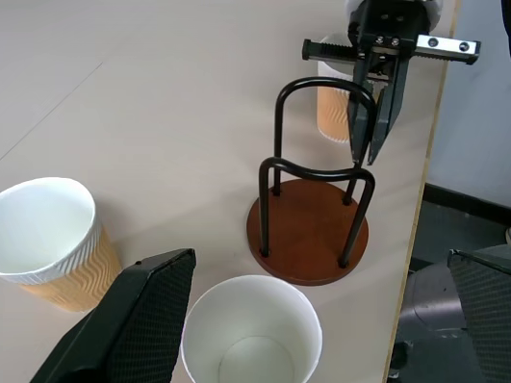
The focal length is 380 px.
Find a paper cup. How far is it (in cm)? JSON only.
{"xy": [39, 236], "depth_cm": 27.0}
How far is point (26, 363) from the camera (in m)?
0.28
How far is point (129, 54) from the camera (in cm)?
47.0
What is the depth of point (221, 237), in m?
0.33
